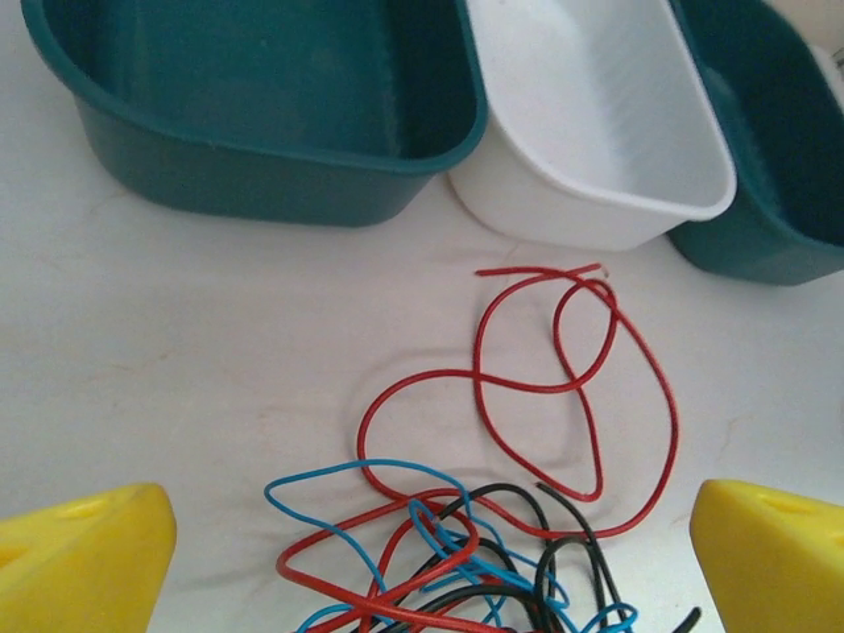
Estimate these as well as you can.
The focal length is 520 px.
Query: Does the teal bin seen at (x=778, y=236) lie on the left-hand or right-hand side of the gripper?
Result: Right
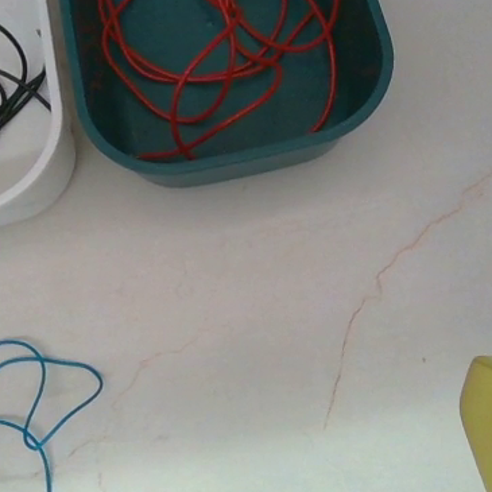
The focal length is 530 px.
Query: Does the teal tray seen at (x=170, y=23) lie on the left-hand or right-hand side of the gripper?
Result: Left
